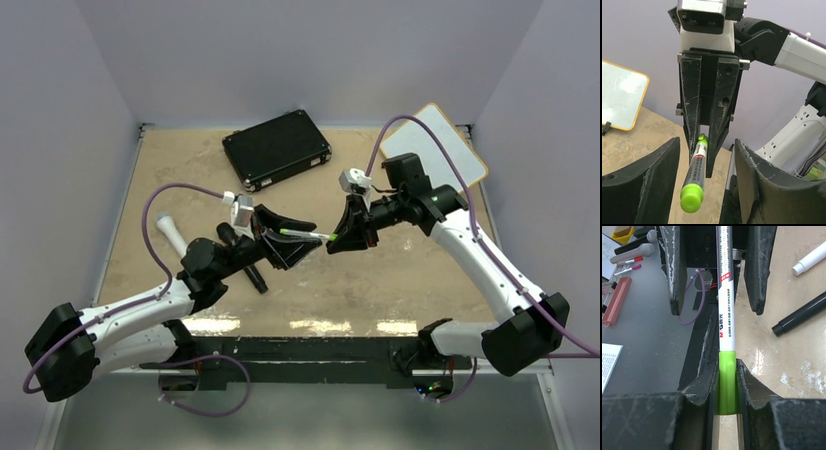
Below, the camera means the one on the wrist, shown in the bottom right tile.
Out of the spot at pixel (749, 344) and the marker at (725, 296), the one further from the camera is the spot at pixel (749, 344).
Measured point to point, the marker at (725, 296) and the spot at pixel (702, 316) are 0.413 metres apart.
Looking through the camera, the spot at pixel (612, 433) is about 0.031 metres away.
